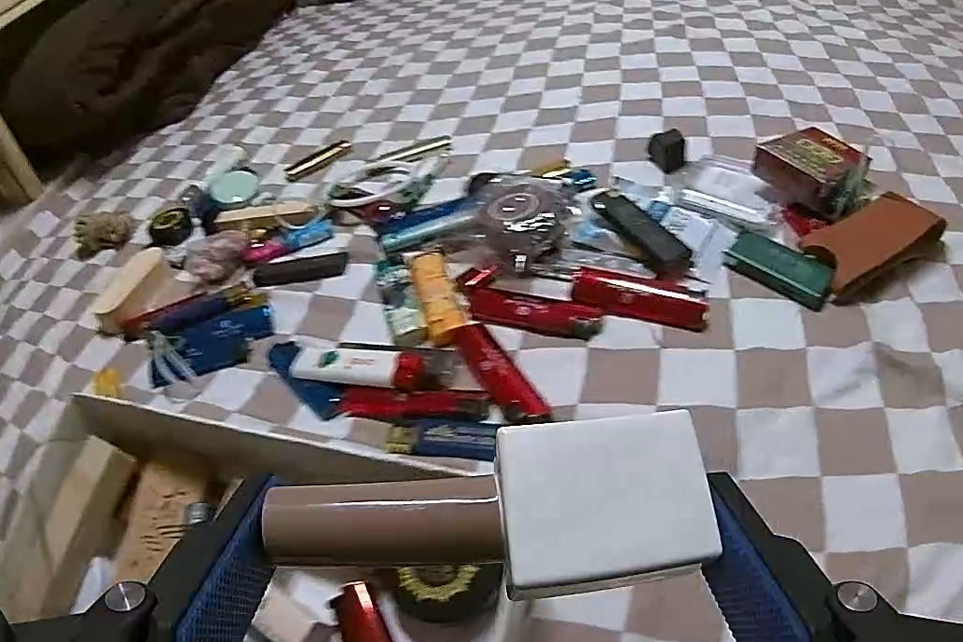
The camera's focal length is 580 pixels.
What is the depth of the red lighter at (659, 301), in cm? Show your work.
Physical span ≈ 7.9 cm
Opposite edges: (572, 285), (707, 311)
Span in the image = √((707 − 572)² + (311 − 285)²) = 137 px
Depth = focal length × physical span / span in the image = 580 × 7.9 / 137 = 33.4 cm
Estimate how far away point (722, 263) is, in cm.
32.7
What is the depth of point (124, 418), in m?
0.264
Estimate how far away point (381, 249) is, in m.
0.419
